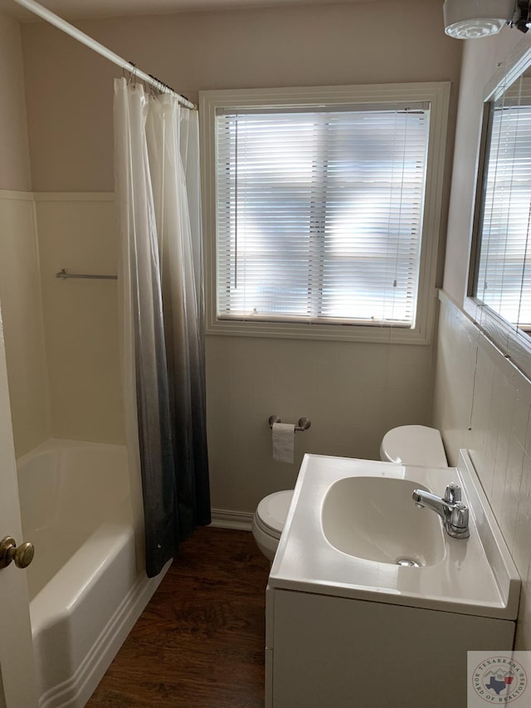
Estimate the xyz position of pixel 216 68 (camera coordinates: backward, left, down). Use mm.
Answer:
(-2646, 236, -1367)

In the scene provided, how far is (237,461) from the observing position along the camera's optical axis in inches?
119

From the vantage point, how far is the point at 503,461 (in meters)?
1.29

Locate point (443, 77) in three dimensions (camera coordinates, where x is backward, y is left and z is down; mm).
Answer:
(-2445, -787, -1222)

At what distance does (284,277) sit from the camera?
2.79 metres

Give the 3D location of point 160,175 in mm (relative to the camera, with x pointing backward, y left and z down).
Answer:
(-2303, 437, -743)

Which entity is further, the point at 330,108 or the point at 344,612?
the point at 330,108

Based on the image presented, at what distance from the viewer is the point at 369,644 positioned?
124 cm

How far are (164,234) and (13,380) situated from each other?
1164mm

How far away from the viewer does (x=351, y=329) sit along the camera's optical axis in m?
2.73

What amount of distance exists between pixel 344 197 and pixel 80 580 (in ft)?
6.53

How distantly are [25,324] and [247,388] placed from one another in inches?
48.1

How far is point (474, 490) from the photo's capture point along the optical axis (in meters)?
1.54

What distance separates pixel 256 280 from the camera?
9.27ft

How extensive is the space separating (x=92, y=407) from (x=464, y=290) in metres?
2.09

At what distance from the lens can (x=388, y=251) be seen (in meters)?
2.66

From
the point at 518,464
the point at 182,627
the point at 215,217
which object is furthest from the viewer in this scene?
the point at 215,217

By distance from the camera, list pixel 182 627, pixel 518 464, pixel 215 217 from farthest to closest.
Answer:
pixel 215 217 > pixel 182 627 > pixel 518 464

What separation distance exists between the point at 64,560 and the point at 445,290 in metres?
2.18

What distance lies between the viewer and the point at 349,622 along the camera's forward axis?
1244 millimetres

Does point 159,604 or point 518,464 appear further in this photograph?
point 159,604

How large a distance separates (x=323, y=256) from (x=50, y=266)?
147 centimetres

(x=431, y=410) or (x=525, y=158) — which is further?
(x=431, y=410)
